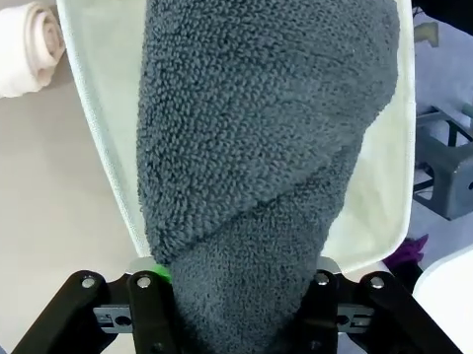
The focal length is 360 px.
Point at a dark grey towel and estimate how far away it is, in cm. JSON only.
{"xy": [273, 30], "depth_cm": 7.5}
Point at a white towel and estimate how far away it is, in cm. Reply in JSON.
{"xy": [3, 54], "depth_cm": 21.7}
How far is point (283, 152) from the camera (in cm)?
8.3
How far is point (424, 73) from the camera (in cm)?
141.6
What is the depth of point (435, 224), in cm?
171.4
